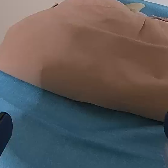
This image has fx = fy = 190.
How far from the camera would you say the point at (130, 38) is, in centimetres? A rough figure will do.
24 centimetres

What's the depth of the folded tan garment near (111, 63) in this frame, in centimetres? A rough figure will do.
22 centimetres

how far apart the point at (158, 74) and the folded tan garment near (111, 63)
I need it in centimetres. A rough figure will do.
6 centimetres

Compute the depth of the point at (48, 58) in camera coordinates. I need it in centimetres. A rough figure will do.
24 centimetres

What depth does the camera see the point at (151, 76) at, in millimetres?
209 millimetres

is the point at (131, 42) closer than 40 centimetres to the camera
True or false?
true

